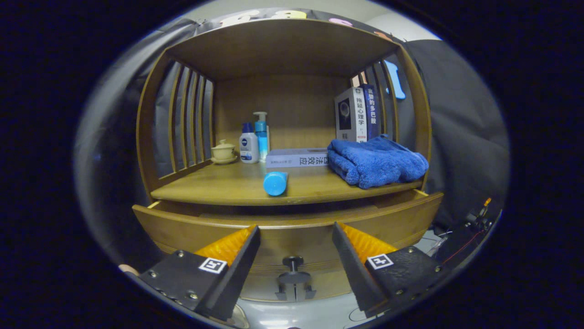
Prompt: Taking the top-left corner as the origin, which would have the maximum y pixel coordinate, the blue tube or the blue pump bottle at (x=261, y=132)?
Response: the blue tube

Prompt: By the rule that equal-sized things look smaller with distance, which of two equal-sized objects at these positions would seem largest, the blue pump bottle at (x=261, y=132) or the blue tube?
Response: the blue tube

